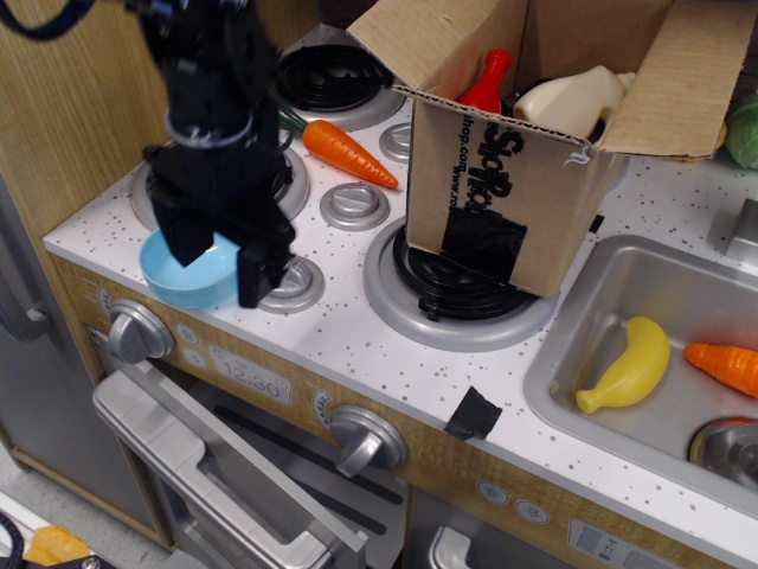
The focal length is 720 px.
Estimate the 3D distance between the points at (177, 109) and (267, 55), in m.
0.048
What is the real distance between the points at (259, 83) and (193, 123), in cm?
3.5
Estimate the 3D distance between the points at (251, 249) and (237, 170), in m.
0.040
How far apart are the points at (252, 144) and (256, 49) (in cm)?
5.3
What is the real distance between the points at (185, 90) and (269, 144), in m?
0.059
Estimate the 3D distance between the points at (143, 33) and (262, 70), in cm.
5.2
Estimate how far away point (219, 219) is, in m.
0.382
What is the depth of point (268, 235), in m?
0.354
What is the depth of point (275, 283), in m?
0.410
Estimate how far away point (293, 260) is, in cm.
37.1
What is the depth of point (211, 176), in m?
0.345
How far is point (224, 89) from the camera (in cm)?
31.3
